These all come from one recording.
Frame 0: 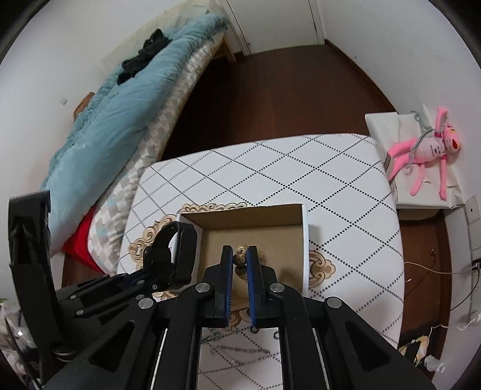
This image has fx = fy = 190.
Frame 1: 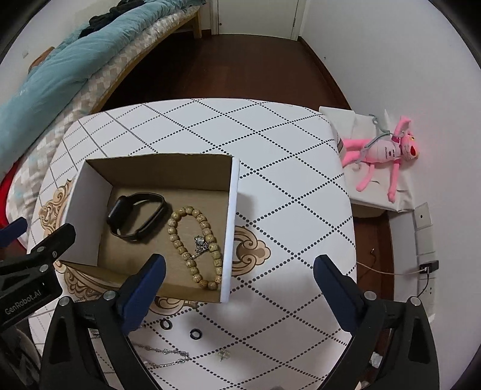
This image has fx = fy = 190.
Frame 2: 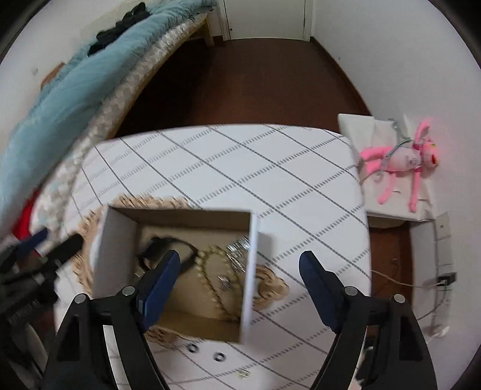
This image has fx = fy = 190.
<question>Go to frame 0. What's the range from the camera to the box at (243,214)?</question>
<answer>24.7cm.</answer>
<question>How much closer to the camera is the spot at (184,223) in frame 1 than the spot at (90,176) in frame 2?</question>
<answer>9.5cm.</answer>
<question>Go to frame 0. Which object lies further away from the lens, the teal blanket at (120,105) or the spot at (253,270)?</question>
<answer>The teal blanket at (120,105).</answer>
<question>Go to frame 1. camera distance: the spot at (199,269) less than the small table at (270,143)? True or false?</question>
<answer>True.</answer>
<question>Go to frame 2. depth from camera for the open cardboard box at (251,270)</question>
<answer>14.3cm.</answer>
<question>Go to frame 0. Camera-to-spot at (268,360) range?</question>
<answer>19.3cm.</answer>
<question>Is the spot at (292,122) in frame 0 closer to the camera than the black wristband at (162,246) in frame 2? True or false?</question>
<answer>False.</answer>
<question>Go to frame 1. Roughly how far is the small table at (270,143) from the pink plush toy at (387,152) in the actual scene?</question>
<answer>52.7cm.</answer>
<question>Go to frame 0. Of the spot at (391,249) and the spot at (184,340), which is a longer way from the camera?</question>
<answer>The spot at (391,249).</answer>
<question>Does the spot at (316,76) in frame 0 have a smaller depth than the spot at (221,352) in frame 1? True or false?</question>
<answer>False.</answer>
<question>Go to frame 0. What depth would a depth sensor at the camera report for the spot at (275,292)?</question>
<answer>7.6cm.</answer>
